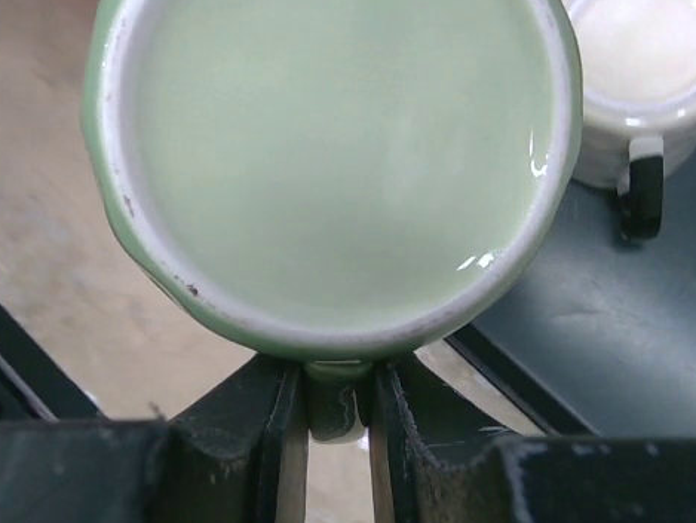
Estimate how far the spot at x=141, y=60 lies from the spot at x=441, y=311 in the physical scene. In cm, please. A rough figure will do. 6 cm.
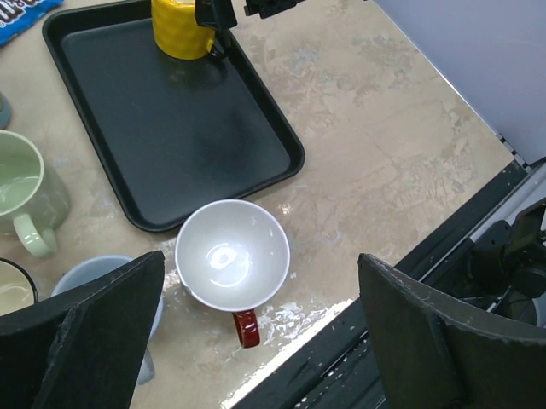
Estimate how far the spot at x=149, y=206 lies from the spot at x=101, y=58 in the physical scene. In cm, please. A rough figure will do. 23 cm.
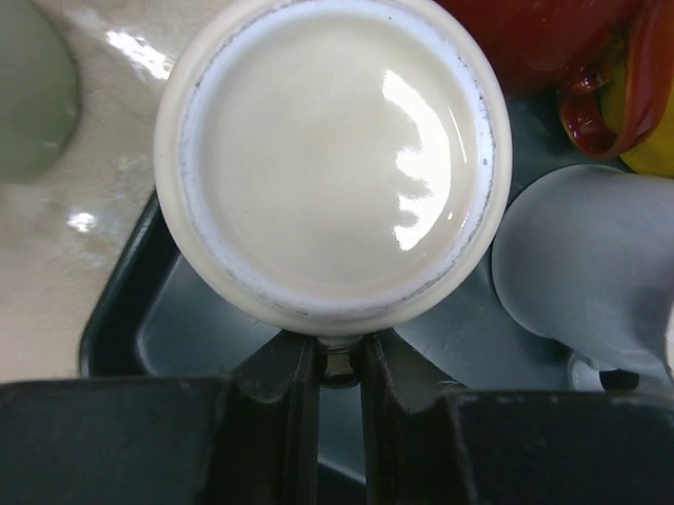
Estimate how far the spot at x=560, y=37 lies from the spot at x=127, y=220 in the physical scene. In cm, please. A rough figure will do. 19 cm.
